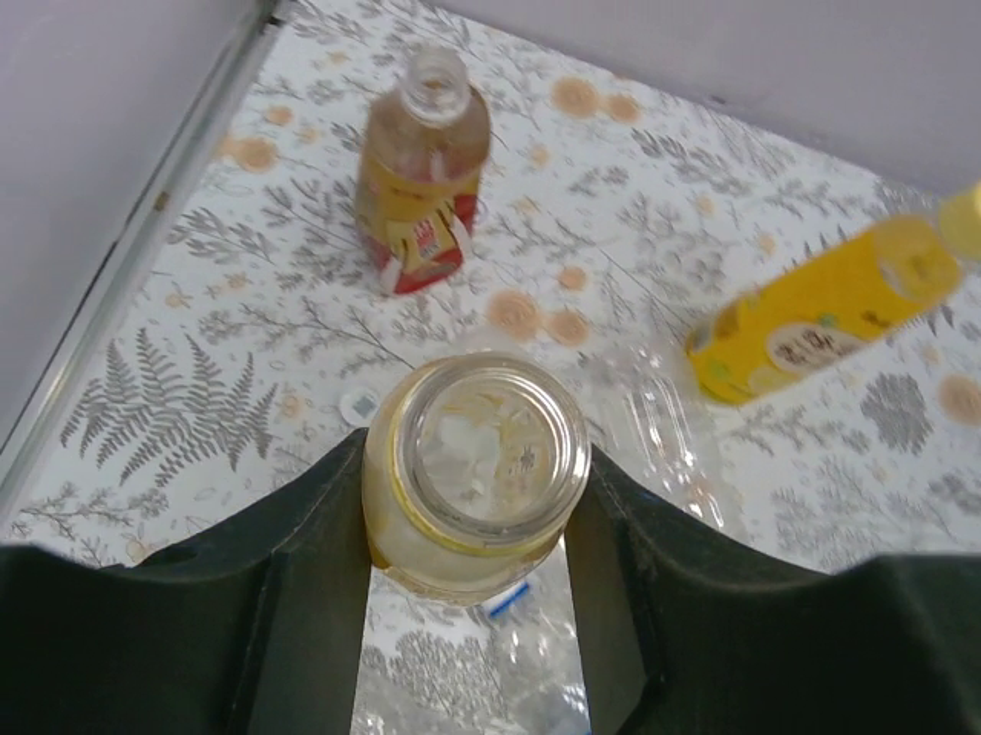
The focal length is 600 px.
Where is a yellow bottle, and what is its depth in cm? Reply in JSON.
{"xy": [785, 329], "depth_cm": 32.8}
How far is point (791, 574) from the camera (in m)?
0.07
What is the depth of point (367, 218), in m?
0.34
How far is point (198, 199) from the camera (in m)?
0.42
